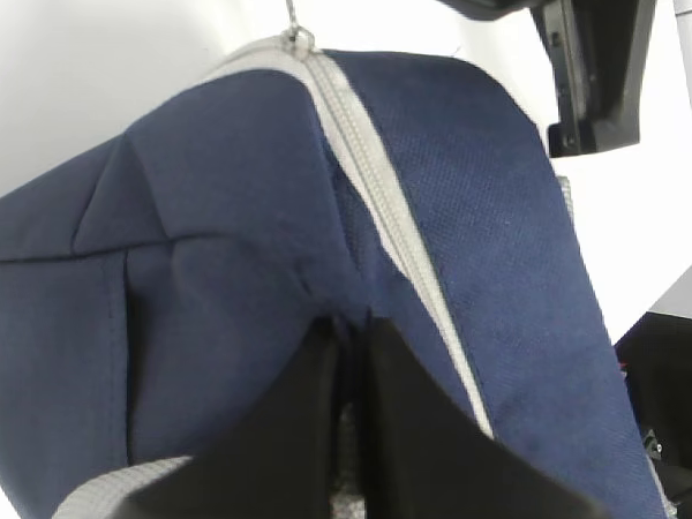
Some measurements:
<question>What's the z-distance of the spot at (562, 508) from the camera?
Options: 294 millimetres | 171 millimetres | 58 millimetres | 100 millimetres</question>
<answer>58 millimetres</answer>
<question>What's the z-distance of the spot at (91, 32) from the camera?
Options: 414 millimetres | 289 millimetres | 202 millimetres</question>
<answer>289 millimetres</answer>
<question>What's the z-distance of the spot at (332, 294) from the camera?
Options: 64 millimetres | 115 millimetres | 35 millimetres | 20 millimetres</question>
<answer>115 millimetres</answer>
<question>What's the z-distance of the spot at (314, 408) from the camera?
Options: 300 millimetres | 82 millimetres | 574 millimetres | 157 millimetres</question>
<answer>82 millimetres</answer>
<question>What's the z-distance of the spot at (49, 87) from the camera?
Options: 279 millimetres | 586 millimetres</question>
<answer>279 millimetres</answer>
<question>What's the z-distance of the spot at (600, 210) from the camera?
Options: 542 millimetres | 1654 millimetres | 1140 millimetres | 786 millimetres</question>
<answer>542 millimetres</answer>
